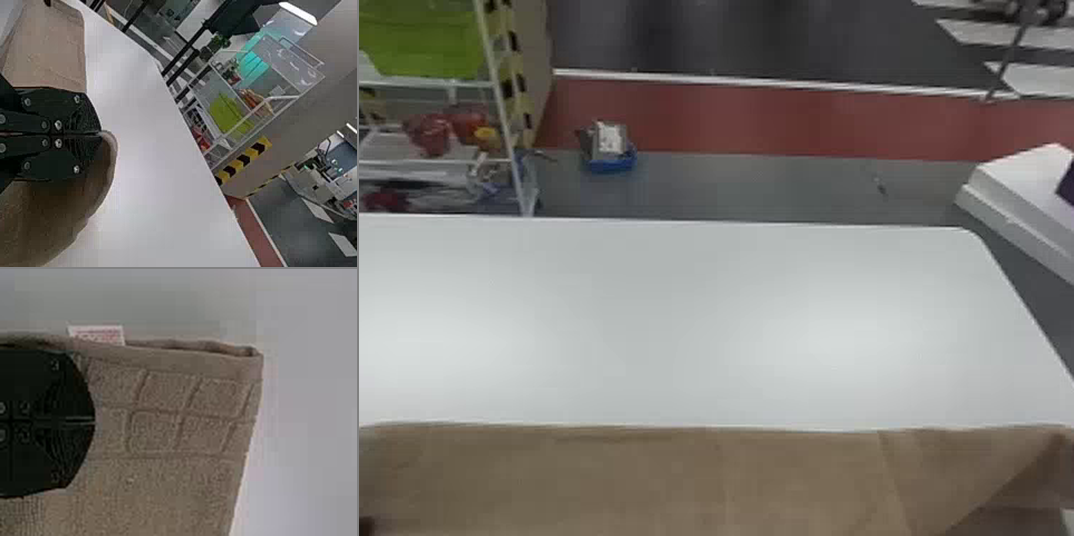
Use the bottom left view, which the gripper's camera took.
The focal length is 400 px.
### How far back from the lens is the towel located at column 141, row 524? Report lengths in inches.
Around 9.9 inches

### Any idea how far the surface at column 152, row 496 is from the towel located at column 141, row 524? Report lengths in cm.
Around 2.0 centimetres

